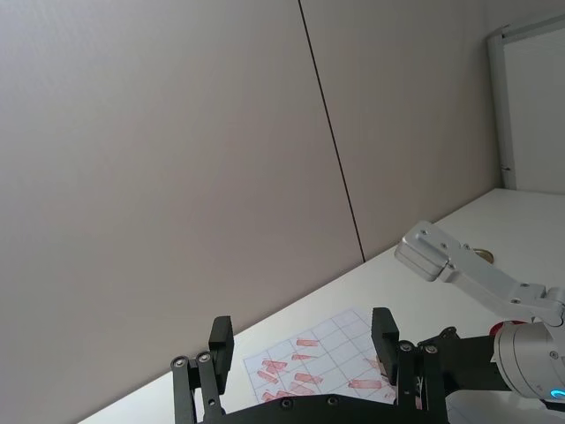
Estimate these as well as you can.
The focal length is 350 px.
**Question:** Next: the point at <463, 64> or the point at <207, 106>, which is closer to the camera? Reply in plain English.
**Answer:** Comparing how far the point at <463, 64> and the point at <207, 106> are from the camera, the nearer is the point at <207, 106>.

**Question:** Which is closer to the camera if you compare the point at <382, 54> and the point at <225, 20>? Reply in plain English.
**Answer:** Of the point at <382, 54> and the point at <225, 20>, the camera is closer to the point at <225, 20>.

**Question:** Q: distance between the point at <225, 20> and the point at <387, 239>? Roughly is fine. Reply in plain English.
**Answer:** Going straight from the point at <225, 20> to the point at <387, 239> covers 0.52 m.

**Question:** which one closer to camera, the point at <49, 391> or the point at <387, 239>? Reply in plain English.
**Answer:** The nearer to the camera, of the point at <49, 391> and the point at <387, 239>, is the point at <49, 391>.

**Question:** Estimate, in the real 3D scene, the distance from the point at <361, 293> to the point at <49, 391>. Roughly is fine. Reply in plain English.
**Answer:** The straight-line distance between the point at <361, 293> and the point at <49, 391> is 0.50 m.

